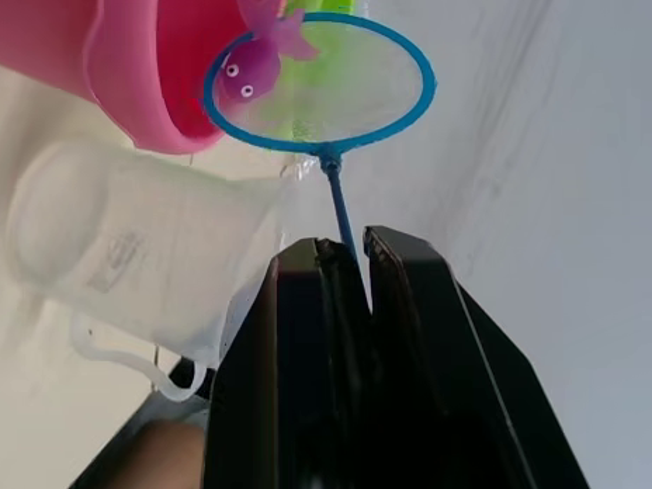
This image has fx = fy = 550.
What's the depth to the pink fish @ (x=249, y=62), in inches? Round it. ~7 in
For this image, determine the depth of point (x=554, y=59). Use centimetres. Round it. ~74 cm
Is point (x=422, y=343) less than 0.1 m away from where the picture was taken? yes
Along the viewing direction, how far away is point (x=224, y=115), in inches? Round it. ~7 in
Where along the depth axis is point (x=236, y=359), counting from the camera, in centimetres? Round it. ~7 cm
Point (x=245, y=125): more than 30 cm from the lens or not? no
